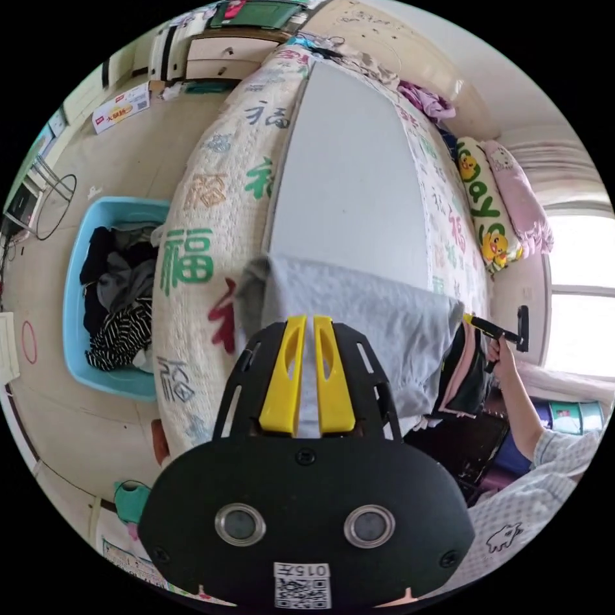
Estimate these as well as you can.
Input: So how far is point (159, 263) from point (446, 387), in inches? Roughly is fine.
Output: I get 35 in.
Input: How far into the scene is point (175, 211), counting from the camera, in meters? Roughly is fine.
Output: That's 0.24 m.
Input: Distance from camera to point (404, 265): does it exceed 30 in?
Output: no
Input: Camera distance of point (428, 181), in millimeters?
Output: About 553 mm from the camera.
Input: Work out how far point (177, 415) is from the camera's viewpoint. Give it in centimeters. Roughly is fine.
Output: 22 cm or so.
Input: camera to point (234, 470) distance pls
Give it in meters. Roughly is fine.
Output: About 0.04 m from the camera.
